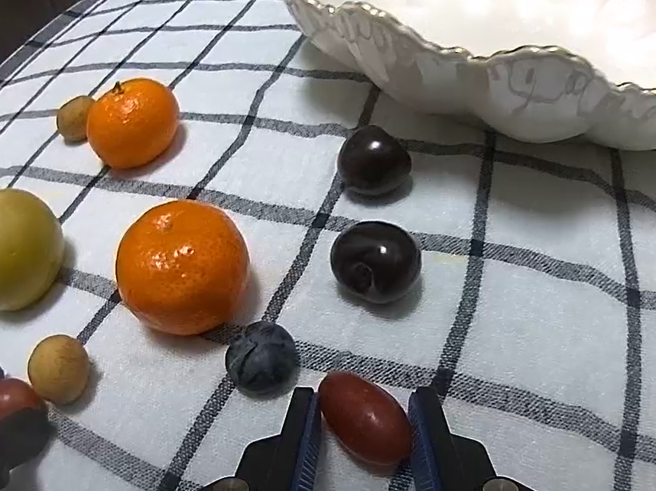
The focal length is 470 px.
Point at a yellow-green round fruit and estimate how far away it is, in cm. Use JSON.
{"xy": [10, 249], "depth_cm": 13.6}
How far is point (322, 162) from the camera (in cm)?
19.9
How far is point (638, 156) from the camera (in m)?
0.189
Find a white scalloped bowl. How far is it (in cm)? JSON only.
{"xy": [549, 108], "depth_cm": 14.2}
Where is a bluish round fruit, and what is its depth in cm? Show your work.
Location: (262, 360)
Edges: (236, 388), (290, 335)
Size in pixels = sqrt((290 - 236)**2 + (388 - 335)**2) = 76 px
Real size ~ 2.3 cm
Depth = focal length * real size / size in pixels = 470 * 2.3 / 76 = 14.2 cm
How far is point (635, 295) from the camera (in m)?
0.148
